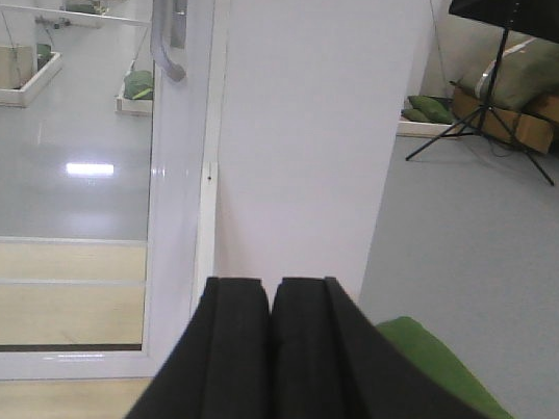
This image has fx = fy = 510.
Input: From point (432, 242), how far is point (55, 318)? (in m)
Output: 1.532 m
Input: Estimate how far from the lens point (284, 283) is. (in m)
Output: 0.111 m
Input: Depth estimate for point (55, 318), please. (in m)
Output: 1.196 m
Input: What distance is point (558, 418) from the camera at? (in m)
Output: 1.406 m
